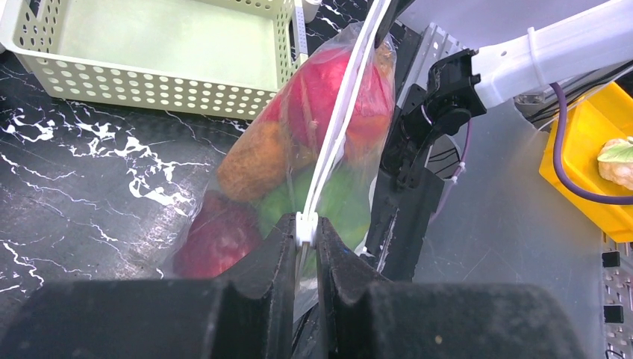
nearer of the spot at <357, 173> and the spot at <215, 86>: The spot at <357, 173>.
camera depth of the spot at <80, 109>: 361mm.
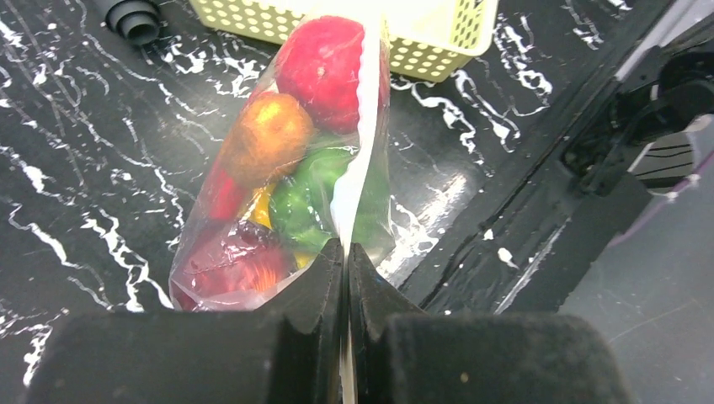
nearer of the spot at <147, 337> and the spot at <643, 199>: The spot at <147, 337>.
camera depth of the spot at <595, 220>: 416mm.
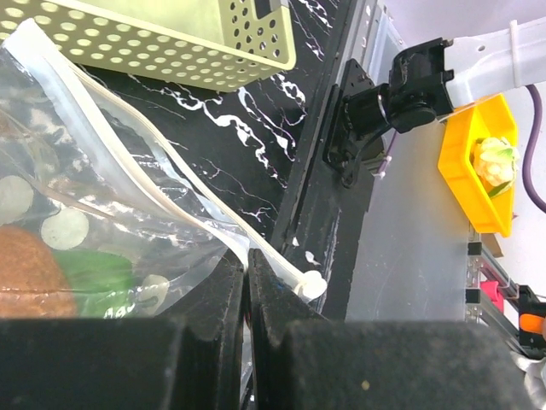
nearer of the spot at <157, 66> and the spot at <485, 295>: The spot at <157, 66>.
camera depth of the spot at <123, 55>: 269mm.
